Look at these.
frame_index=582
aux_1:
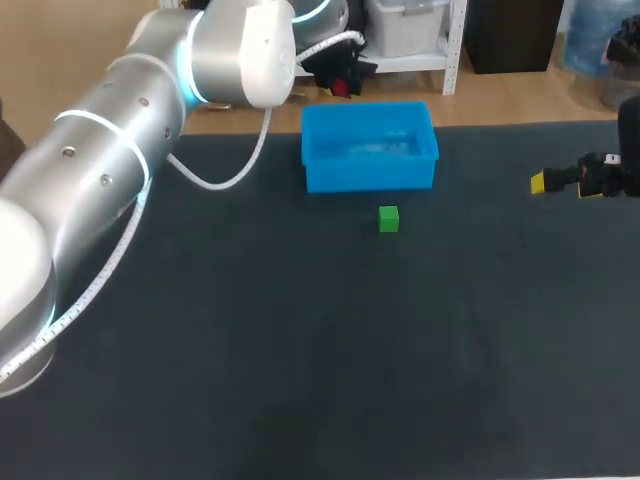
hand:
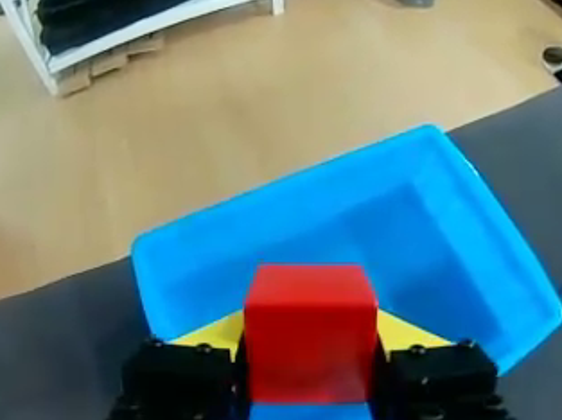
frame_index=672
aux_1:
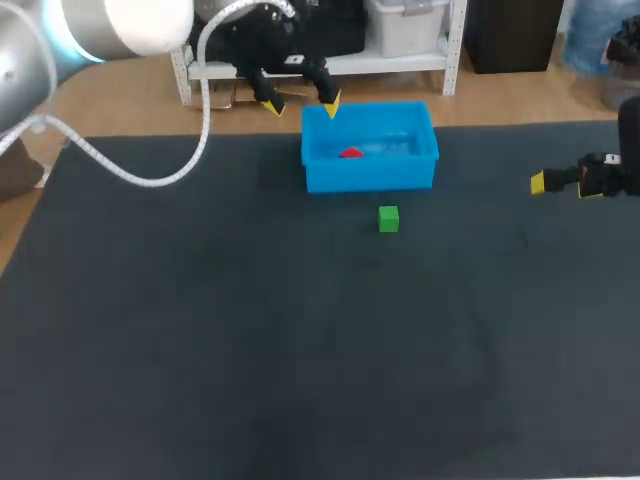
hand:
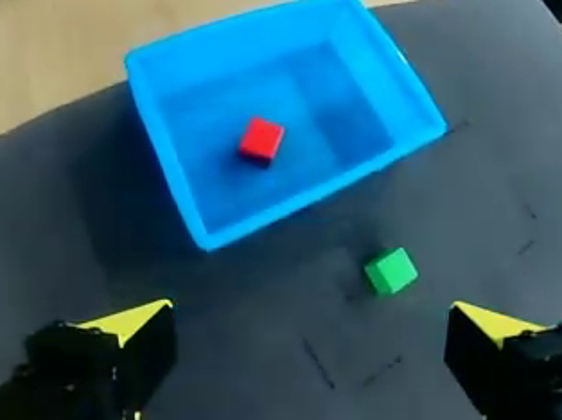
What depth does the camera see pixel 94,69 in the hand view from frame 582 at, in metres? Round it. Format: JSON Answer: {"answer_m": 1.4}
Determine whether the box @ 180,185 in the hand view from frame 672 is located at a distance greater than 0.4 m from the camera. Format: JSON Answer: {"answer": false}
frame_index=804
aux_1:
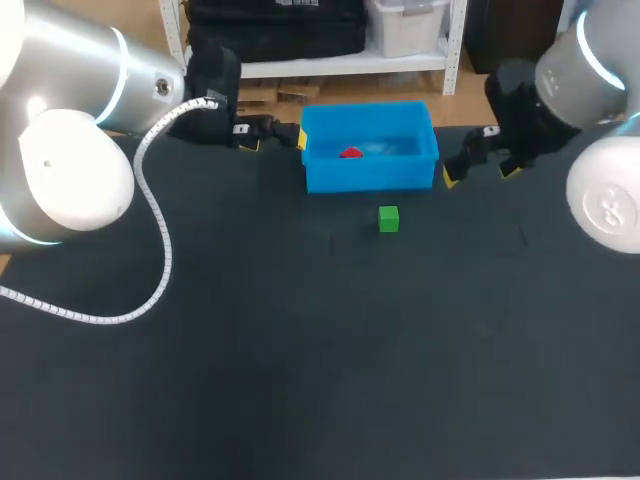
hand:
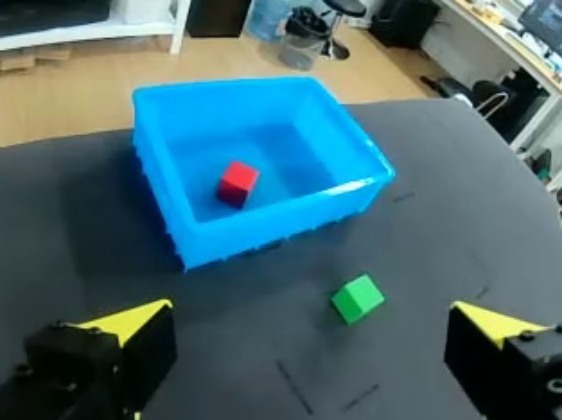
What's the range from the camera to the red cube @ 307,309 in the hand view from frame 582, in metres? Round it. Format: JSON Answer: {"answer_m": 0.1}
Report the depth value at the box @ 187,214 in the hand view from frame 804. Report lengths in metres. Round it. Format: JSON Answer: {"answer_m": 0.3}
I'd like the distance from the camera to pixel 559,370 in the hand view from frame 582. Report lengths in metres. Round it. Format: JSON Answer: {"answer_m": 0.2}
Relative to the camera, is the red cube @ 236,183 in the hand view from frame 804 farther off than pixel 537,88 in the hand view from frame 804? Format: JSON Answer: {"answer": false}
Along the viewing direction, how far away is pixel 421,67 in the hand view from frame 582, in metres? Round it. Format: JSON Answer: {"answer_m": 1.4}
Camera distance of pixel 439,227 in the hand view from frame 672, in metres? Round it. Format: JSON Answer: {"answer_m": 0.4}
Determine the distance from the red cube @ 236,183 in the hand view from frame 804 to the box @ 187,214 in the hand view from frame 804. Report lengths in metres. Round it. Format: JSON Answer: {"answer_m": 0.1}
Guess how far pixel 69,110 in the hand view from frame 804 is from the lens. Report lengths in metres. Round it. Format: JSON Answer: {"answer_m": 1.3}
